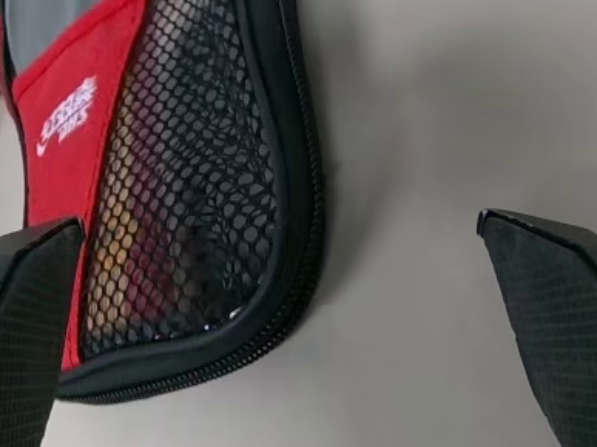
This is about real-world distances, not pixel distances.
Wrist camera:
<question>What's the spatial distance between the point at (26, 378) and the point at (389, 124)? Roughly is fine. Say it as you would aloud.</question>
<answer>four inches</answer>
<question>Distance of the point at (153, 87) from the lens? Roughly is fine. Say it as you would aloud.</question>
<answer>seven inches</answer>
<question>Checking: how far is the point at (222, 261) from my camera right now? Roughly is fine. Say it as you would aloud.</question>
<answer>six inches</answer>
